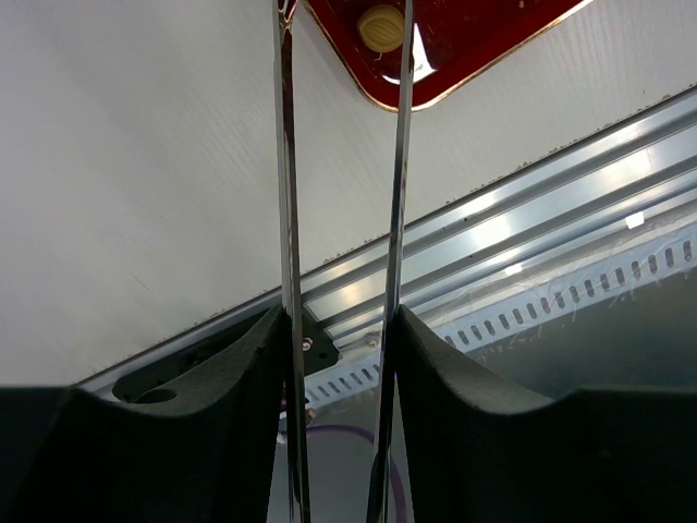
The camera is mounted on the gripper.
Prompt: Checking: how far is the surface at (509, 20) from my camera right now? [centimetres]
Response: ~21.5 centimetres

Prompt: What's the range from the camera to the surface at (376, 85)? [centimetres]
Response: ~22.4 centimetres

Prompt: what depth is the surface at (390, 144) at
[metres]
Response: ~0.255 metres

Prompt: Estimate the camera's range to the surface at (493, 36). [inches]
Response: ~8.6 inches

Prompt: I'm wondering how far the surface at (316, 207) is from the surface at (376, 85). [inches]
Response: ~3.5 inches

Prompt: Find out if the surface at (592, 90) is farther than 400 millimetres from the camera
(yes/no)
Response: No

